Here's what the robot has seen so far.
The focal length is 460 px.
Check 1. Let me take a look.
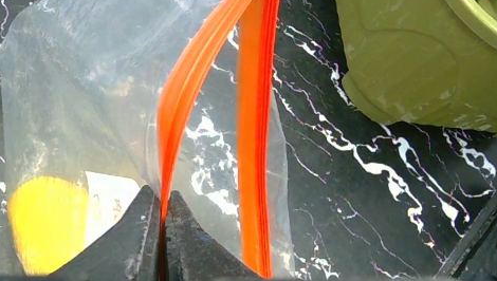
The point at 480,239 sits 487 millimeters from the camera.
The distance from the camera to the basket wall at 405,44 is 409 millimeters.
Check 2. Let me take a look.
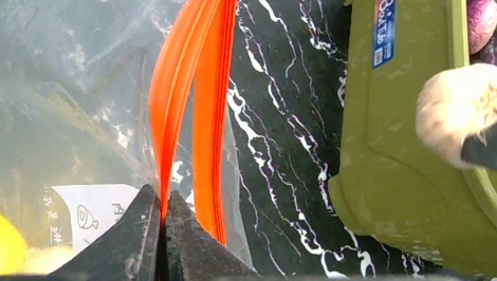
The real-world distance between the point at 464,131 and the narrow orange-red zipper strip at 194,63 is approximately 139 millimeters.
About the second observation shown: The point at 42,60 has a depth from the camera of 361 millimeters.
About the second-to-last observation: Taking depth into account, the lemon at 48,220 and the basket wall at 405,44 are 318 millimeters apart.
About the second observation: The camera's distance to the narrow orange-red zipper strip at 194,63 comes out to 125 millimeters.
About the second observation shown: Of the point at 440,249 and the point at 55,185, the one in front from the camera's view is the point at 55,185.
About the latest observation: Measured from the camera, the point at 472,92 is 220 millimeters away.
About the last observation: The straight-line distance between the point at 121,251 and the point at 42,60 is 321 millimeters.
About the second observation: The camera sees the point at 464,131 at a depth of 214 millimeters.
